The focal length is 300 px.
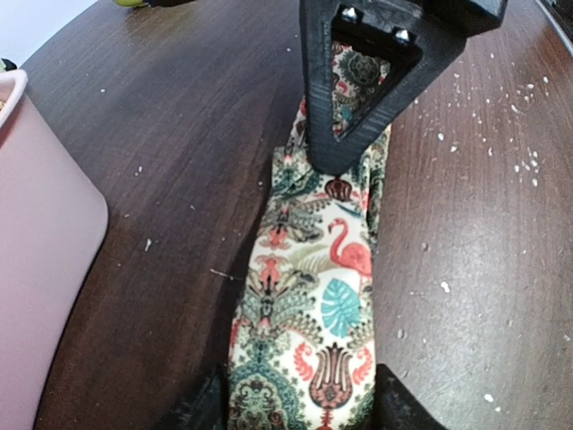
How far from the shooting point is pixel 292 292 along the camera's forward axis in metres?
0.085

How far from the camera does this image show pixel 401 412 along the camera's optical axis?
61 mm

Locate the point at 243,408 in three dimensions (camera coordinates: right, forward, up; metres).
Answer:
(-0.014, 0.071, -0.050)

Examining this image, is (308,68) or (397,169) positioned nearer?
(308,68)

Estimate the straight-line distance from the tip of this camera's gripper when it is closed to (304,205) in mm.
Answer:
61

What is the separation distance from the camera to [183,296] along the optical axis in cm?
11.7

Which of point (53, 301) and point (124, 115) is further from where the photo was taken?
point (124, 115)

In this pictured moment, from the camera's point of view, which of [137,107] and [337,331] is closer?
[337,331]

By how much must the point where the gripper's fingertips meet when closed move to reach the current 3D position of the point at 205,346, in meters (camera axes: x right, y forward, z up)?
(-0.036, 0.014, 0.006)

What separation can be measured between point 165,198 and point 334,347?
0.355 ft

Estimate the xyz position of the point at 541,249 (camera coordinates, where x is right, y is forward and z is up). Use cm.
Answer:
(12.1, 11.3, -1.2)

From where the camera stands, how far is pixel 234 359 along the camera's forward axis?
0.079 meters

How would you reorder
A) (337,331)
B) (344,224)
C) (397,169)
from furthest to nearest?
(397,169)
(344,224)
(337,331)

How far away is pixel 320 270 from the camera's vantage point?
0.088m

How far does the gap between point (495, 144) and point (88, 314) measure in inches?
9.10

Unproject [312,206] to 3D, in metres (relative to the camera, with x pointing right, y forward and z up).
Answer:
(0.007, 0.105, 0.006)

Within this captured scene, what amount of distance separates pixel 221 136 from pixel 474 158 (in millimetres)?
137

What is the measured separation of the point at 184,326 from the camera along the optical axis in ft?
0.365

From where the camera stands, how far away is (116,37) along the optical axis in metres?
0.244

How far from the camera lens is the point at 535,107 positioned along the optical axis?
0.514 ft

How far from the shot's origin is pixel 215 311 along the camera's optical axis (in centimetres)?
11.3

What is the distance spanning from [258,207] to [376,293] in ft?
0.206

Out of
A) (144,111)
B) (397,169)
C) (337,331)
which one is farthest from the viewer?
(144,111)

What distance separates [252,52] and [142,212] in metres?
0.138

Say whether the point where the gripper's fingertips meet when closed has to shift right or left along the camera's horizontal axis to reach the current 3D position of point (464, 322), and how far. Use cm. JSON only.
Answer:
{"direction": "right", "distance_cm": 6.7}

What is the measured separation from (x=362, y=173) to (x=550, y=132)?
15.2 cm

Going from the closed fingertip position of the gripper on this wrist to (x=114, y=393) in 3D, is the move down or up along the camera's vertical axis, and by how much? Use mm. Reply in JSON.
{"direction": "down", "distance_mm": 19}
